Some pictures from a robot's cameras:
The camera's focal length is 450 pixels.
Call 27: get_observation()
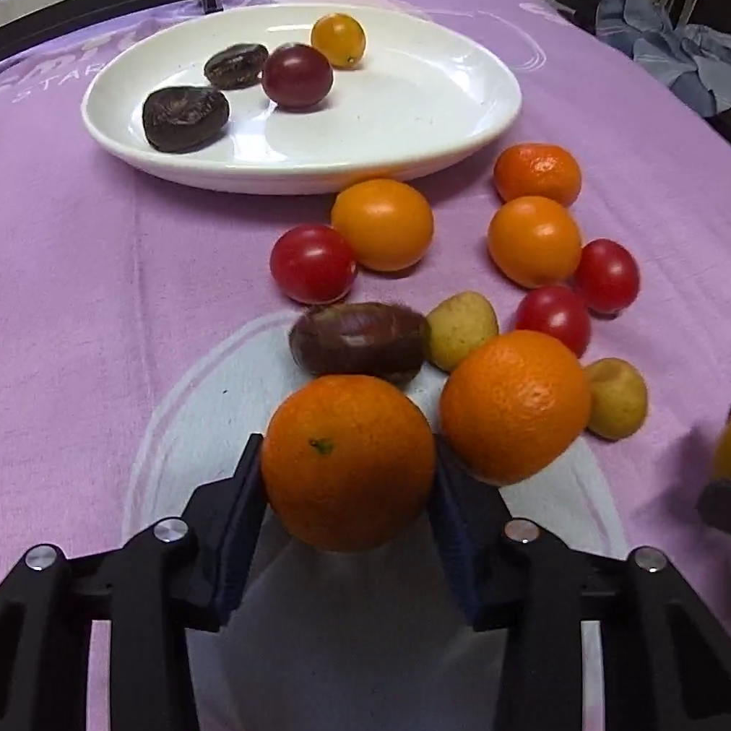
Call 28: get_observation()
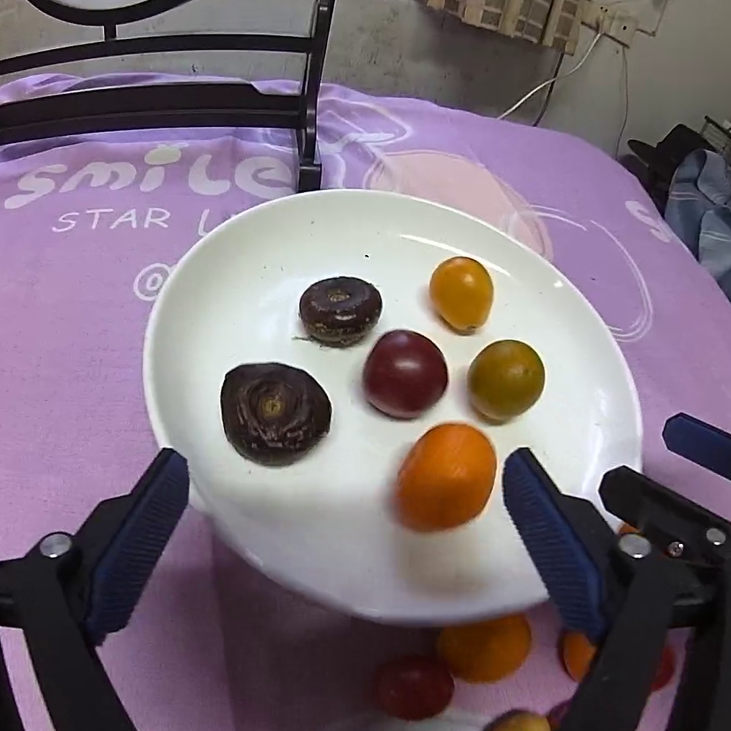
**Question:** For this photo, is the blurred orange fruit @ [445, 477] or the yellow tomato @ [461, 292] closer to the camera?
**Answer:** The blurred orange fruit, by the look of it.

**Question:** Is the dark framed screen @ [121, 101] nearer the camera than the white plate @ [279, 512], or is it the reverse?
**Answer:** The white plate, by the look of it.

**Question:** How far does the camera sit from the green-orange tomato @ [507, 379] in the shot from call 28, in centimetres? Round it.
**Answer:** Roughly 19 cm from the viewpoint.

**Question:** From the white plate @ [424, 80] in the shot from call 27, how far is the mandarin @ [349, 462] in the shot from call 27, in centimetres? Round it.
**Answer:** roughly 26 cm

